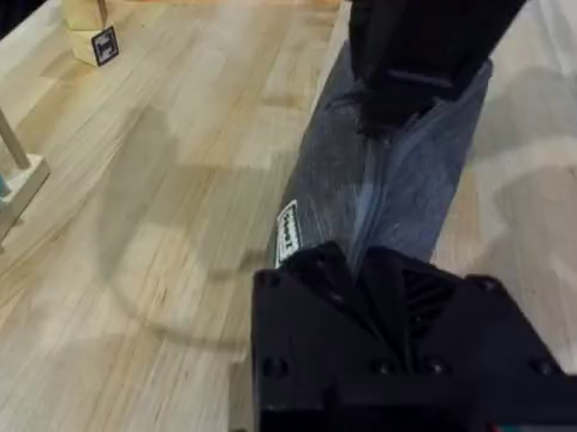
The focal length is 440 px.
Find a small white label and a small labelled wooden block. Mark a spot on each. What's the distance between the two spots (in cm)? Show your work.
Small white label: at (289, 232), depth ≈ 22.9 cm
Small labelled wooden block: at (94, 42), depth ≈ 39.3 cm
Difference across the image ≈ 22.9 cm
Depth difference = 39.3 − 22.9 = 16.4 cm
Total distance = √(difference across the image² + depth difference²) = √(22.9² + 16.4²) = 28.2 cm
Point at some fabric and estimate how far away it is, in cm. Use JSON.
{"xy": [372, 185], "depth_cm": 20.7}
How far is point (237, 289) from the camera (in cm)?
27.0
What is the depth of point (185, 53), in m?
0.426
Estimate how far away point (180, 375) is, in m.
0.237
